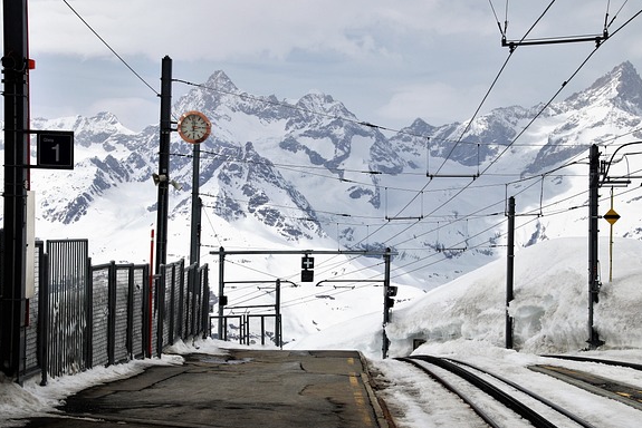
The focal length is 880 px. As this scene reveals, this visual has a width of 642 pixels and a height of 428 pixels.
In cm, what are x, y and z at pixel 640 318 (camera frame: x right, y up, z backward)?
(1251, -409, -3453)

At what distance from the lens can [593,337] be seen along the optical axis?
108 feet

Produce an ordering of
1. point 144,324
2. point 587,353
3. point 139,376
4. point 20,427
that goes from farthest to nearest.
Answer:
point 587,353 > point 144,324 > point 139,376 > point 20,427

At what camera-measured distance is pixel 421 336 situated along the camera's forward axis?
55360mm

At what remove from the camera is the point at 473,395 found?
1535 centimetres

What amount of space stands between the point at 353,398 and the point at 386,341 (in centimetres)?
4342

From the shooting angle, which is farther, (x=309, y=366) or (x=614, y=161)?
(x=614, y=161)

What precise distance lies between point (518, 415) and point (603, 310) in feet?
78.3

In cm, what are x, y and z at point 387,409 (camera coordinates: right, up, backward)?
(98, -286, -1290)

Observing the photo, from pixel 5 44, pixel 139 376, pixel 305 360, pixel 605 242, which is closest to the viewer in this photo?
pixel 5 44

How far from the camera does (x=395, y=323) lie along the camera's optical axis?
57.1 m

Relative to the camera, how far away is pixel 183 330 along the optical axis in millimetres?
25645

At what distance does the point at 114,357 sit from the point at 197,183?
57.5 feet

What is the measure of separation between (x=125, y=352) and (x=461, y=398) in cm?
685

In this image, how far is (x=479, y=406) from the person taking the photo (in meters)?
13.7

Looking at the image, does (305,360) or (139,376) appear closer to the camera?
(139,376)

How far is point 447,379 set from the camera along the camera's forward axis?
1822cm

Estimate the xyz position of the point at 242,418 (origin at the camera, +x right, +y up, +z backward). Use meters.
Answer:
(-0.96, -2.52, -10.86)

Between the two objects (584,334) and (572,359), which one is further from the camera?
(584,334)

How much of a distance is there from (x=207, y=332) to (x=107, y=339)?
1784 centimetres

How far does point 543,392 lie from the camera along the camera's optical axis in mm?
16099

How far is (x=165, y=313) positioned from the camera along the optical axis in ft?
72.8

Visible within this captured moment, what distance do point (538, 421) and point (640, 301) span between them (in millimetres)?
25538
